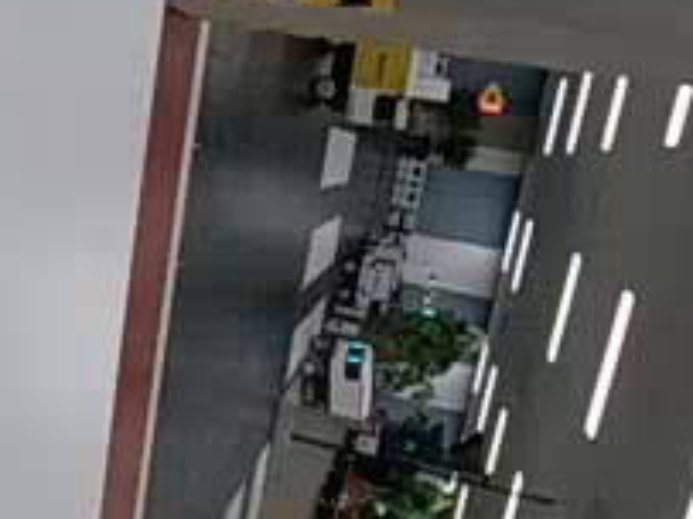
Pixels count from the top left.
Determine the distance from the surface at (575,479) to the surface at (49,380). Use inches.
272.2
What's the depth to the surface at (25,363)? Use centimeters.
41.1
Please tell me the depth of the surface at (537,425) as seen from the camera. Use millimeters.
8932
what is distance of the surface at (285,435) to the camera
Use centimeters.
711.1
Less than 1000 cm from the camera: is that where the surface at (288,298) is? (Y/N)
Y.
